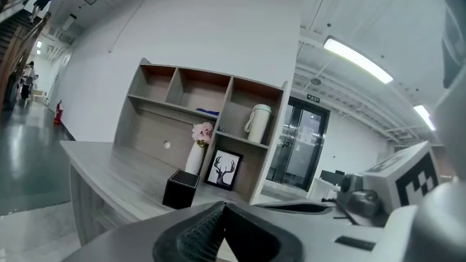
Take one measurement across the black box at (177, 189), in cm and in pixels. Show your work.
Real span: about 8.7 cm
Edge pixels: (165, 185), (194, 194)
Apparent span = sqrt((194 - 165)^2 + (194 - 185)^2) = 30 px
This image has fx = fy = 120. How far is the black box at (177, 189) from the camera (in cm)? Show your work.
Depth = focal length * real span / apparent span = 120 * 8.7 / 30 = 34.8 cm
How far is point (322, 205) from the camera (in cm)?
11.0
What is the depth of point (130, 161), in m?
0.533
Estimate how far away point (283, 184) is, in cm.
305.5
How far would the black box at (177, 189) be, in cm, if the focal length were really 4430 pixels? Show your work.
Depth = focal length * real span / apparent span = 4430 * 8.7 / 30 = 1284.7 cm
